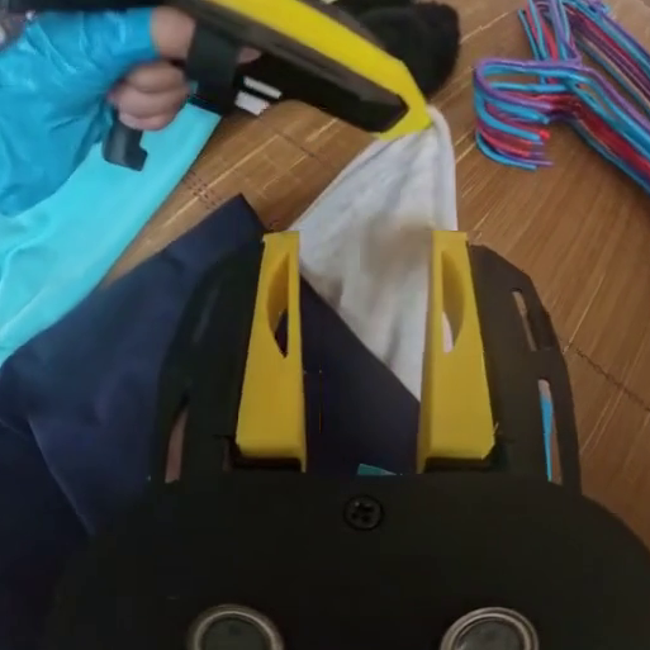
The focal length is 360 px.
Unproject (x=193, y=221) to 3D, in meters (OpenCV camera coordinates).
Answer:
(-0.130, -0.096, 0.326)

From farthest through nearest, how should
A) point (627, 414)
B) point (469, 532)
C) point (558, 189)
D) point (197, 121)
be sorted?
point (197, 121) > point (558, 189) > point (627, 414) > point (469, 532)

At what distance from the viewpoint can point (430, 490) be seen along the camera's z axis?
54mm

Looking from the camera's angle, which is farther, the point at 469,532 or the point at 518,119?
the point at 518,119

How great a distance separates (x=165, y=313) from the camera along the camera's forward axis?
28.3 cm

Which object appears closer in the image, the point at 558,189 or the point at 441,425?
the point at 441,425

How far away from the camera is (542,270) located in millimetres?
255

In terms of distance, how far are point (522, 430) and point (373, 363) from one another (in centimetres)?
18.2

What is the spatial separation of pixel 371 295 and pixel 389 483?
0.21 meters

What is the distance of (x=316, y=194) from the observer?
30.9cm

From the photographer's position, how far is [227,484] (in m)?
0.06

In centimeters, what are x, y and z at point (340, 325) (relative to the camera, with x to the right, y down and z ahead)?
(1.1, 0.0, 25.8)

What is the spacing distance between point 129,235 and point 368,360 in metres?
0.27

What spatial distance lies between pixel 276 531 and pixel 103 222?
14.97 inches

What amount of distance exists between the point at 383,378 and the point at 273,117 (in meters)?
0.31

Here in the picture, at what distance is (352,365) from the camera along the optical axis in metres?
0.25

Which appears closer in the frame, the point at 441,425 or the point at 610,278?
the point at 441,425

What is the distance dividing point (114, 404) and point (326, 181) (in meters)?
0.27

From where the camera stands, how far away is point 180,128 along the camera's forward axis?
33.4 centimetres

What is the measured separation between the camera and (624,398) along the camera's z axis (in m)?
0.22

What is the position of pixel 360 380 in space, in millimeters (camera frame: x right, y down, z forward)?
(24, 38, 243)

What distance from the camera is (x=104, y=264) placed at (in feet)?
1.07

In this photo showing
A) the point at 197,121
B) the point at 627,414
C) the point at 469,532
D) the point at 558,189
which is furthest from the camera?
the point at 197,121
